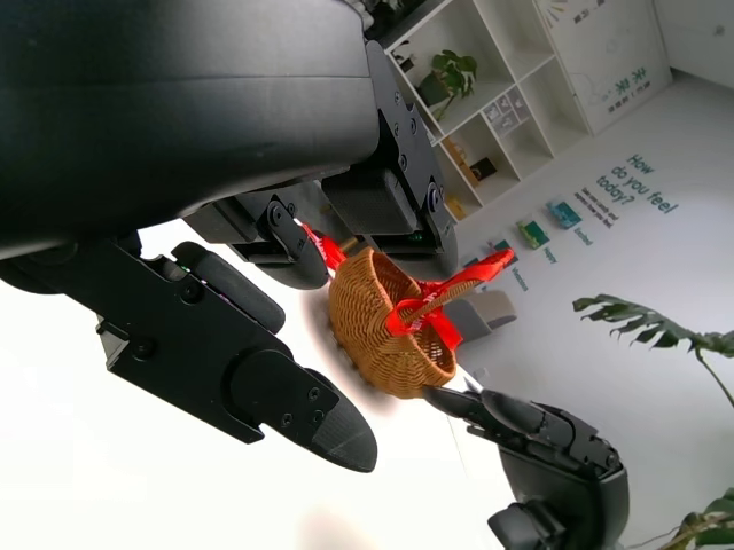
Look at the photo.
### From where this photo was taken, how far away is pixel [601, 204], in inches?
Roughly 128.2 in from the viewpoint.

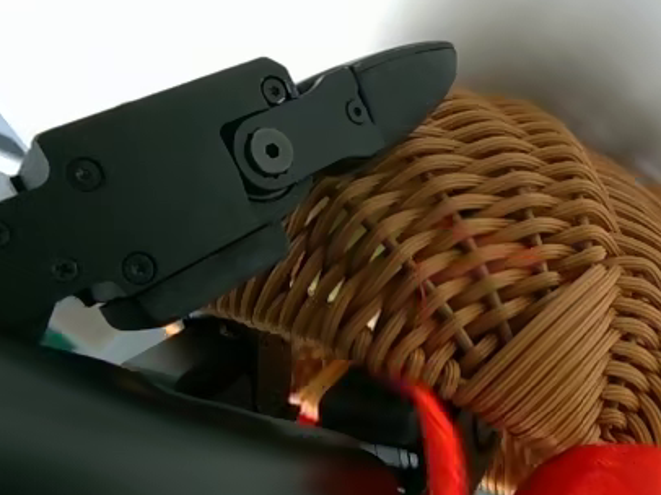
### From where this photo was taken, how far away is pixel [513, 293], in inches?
Roughly 4.1 in from the viewpoint.

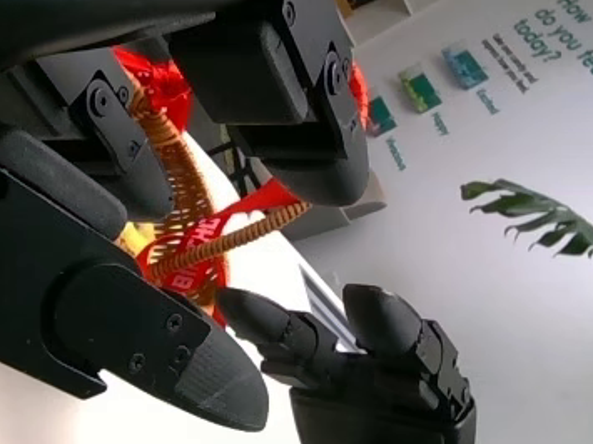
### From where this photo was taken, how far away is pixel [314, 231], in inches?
Roughly 128.1 in from the viewpoint.

